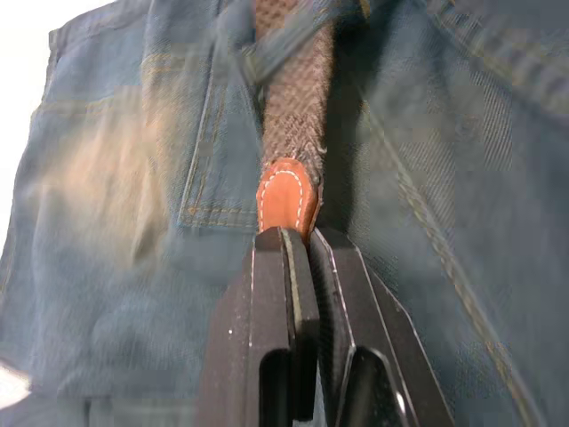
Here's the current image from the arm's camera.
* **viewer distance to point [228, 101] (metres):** 0.144
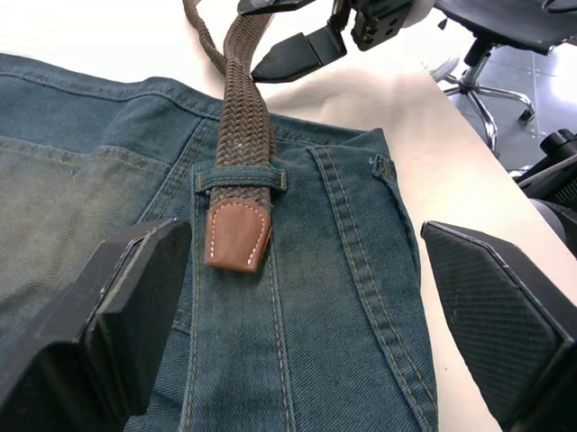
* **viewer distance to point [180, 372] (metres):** 0.144
